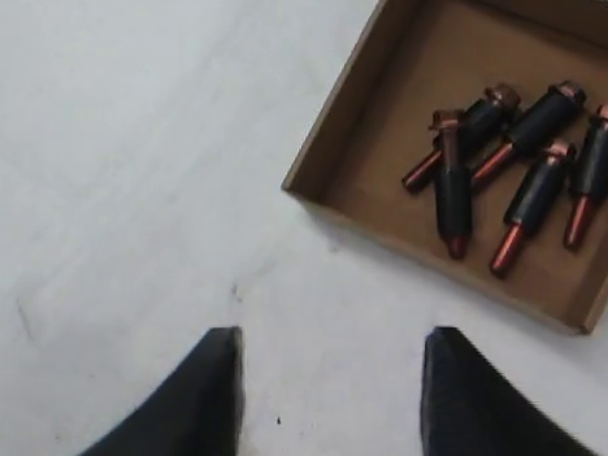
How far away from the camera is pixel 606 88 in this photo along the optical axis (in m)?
0.310

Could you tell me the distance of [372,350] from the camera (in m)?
0.324

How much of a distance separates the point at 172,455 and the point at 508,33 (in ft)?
1.012

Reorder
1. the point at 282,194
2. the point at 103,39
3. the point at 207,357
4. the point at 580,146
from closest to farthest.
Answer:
the point at 207,357 < the point at 580,146 < the point at 282,194 < the point at 103,39

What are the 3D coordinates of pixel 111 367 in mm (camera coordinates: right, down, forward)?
(-106, 76, 359)

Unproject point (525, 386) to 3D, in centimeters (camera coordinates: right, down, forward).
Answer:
(10.7, 7.6, 30.4)

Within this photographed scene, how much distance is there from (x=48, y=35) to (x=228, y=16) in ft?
0.388

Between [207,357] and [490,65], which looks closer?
[207,357]

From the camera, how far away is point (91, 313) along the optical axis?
367 mm

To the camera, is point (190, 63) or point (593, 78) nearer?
point (593, 78)

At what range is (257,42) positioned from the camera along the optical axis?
0.363 m

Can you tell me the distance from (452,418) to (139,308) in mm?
288

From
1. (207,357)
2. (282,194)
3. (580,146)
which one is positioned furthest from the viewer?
(282,194)

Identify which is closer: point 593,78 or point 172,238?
point 593,78

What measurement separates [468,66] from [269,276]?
0.507 ft

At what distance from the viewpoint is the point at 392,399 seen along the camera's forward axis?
1.045 feet

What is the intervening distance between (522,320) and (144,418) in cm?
25.8

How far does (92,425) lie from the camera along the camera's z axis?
35.7 centimetres

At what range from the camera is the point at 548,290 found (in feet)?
1.001

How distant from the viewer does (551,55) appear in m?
0.319

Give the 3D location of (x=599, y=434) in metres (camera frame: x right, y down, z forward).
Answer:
(0.137, 0.096, 0.293)

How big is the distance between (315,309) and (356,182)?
2.80 inches

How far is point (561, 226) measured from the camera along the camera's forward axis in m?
0.307
